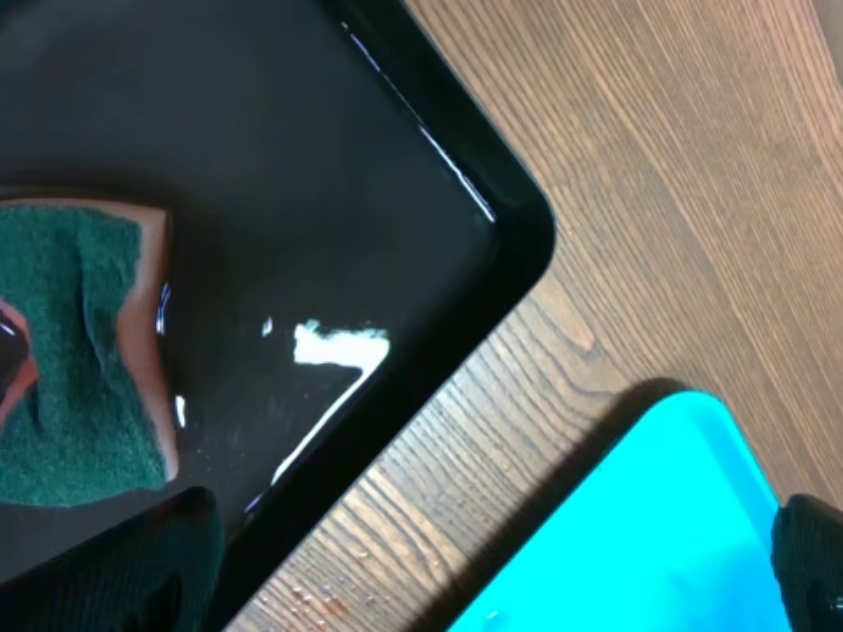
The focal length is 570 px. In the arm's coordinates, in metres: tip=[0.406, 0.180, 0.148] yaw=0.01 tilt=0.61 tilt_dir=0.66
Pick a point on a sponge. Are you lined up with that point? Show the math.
Sponge: pixel (62, 255)
Going straight down, the gripper lands at: (311, 367)
Offset right in the picture ≈ -0.074 m
Offset up in the picture ≈ 0.043 m
Picture right, in the arm's axes = (cos(yaw), sin(yaw)) = (cos(0.01), sin(0.01)) = (1.000, 0.010)
Picture up, in the arm's axes = (-sin(yaw), cos(yaw)) = (-0.010, 1.000)
Move = offset right * picture right + offset up * picture up = -0.074 * (1.000, 0.010) + 0.043 * (-0.010, 1.000) = (-0.074, 0.042) m
Goal = tip + move = (0.406, 0.180) + (-0.074, 0.042) = (0.332, 0.222) m
Distance to move = sqrt((-0.074)^2 + 0.042^2) = 0.085 m
Lined up (within 0.02 m)? 0.085 >= 0.02, so no
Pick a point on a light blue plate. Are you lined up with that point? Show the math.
Light blue plate: pixel (643, 560)
Going straight down, the gripper lands at: (311, 367)
Offset right in the picture ≈ 0.186 m
Offset up in the picture ≈ -0.132 m
Picture right, in the arm's axes = (cos(yaw), sin(yaw)) = (cos(0.01), sin(0.01)) = (1.000, 0.010)
Picture up, in the arm's axes = (-sin(yaw), cos(yaw)) = (-0.010, 1.000)
Move = offset right * picture right + offset up * picture up = 0.186 * (1.000, 0.010) + (-0.132) * (-0.010, 1.000) = (0.187, -0.130) m
Goal = tip + move = (0.406, 0.180) + (0.187, -0.130) = (0.593, 0.050) m
Distance to move = sqrt(0.187^2 + (-0.130)^2) = 0.228 m
Lined up (within 0.02 m)? 0.228 >= 0.02, so no
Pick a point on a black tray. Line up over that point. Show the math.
Black tray: pixel (276, 114)
Going straight down, the gripper lands at: (311, 367)
Offset right in the picture ≈ -0.011 m
Offset up in the picture ≈ 0.095 m
Picture right, in the arm's axes = (cos(yaw), sin(yaw)) = (cos(0.01), sin(0.01)) = (1.000, 0.010)
Picture up, in the arm's axes = (-sin(yaw), cos(yaw)) = (-0.010, 1.000)
Move = offset right * picture right + offset up * picture up = -0.011 * (1.000, 0.010) + 0.095 * (-0.010, 1.000) = (-0.012, 0.095) m
Goal = tip + move = (0.406, 0.180) + (-0.012, 0.095) = (0.394, 0.275) m
Distance to move = sqrt((-0.012)^2 + 0.095^2) = 0.096 m
Lined up to begin with (within 0.02 m)? 0.096 >= 0.02, so no
